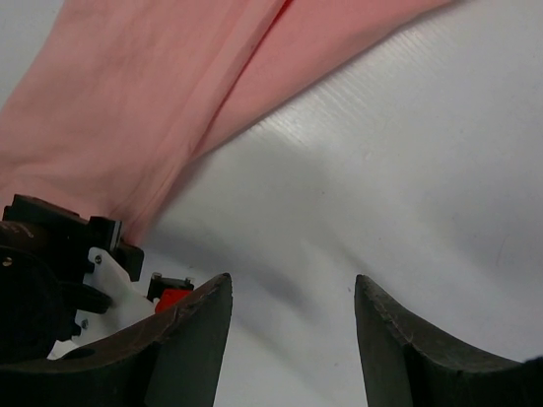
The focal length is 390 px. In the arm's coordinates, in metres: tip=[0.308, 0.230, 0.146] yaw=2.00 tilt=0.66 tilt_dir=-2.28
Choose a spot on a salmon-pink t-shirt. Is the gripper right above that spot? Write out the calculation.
Salmon-pink t-shirt: pixel (131, 99)
Spot straight below the gripper: (359, 209)
Error right in the image ≈ -0.183 m
Error up in the image ≈ 0.077 m
Image right, in the arm's axes = (cos(yaw), sin(yaw)) = (cos(2.00), sin(2.00)) = (-0.416, 0.909)
Image up, in the arm's axes = (-sin(yaw), cos(yaw)) = (-0.909, -0.416)
Move = error right · image right + error up · image up = -0.183 · (-0.416, 0.909) + 0.077 · (-0.909, -0.416) = (0.006, -0.198) m
Target = tip + move = (0.308, 0.230) + (0.006, -0.198) = (0.314, 0.032) m
Distance to move = √(0.006² + (-0.198)²) = 0.198 m
Lined up (within 0.02 m)? 0.198 ≥ 0.02, so no
